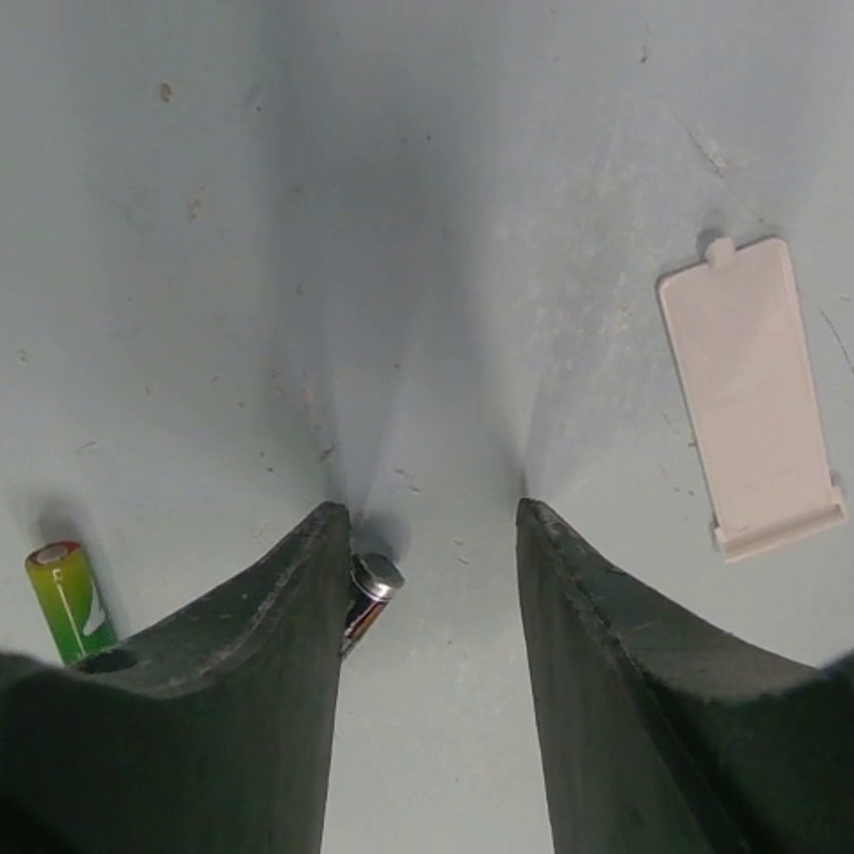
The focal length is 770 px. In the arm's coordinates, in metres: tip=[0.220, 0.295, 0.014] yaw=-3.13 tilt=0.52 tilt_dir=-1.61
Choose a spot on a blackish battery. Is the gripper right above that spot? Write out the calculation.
Blackish battery: pixel (374, 573)
Spot straight below the gripper: (432, 510)
Error right in the image ~ -0.011 m
Error up in the image ~ -0.012 m
Image right, in the arm's axes = (cos(yaw), sin(yaw)) = (cos(-3.13), sin(-3.13)) = (-1.000, -0.012)
Image up, in the arm's axes = (-sin(yaw), cos(yaw)) = (0.012, -1.000)
Move = error right * image right + error up * image up = -0.011 * (-1.000, -0.012) + (-0.012) * (0.012, -1.000) = (0.011, 0.012) m
Goal = tip + move = (0.220, 0.295) + (0.011, 0.012) = (0.231, 0.307) m
Distance to move = sqrt(0.011**2 + 0.012**2) = 0.016 m
Lined up (within 0.02 m)? 0.016 < 0.02, so yes
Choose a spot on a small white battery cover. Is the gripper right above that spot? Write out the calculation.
Small white battery cover: pixel (730, 303)
Spot straight below the gripper: (432, 510)
Error right in the image ~ 0.055 m
Error up in the image ~ 0.041 m
Image right, in the arm's axes = (cos(yaw), sin(yaw)) = (cos(-3.13), sin(-3.13)) = (-1.000, -0.012)
Image up, in the arm's axes = (-sin(yaw), cos(yaw)) = (0.012, -1.000)
Move = error right * image right + error up * image up = 0.055 * (-1.000, -0.012) + 0.041 * (0.012, -1.000) = (-0.055, -0.042) m
Goal = tip + move = (0.220, 0.295) + (-0.055, -0.042) = (0.165, 0.253) m
Distance to move = sqrt((-0.055)**2 + (-0.042)**2) = 0.069 m
Lined up (within 0.02 m)? 0.069 >= 0.02, so no
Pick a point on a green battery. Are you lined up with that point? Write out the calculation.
Green battery: pixel (59, 570)
Spot straight below the gripper: (432, 510)
Error right in the image ~ -0.070 m
Error up in the image ~ -0.006 m
Image right, in the arm's axes = (cos(yaw), sin(yaw)) = (cos(-3.13), sin(-3.13)) = (-1.000, -0.012)
Image up, in the arm's axes = (-sin(yaw), cos(yaw)) = (0.012, -1.000)
Move = error right * image right + error up * image up = -0.070 * (-1.000, -0.012) + (-0.006) * (0.012, -1.000) = (0.070, 0.007) m
Goal = tip + move = (0.220, 0.295) + (0.070, 0.007) = (0.290, 0.302) m
Distance to move = sqrt(0.070**2 + 0.007**2) = 0.070 m
Lined up (within 0.02 m)? 0.070 >= 0.02, so no
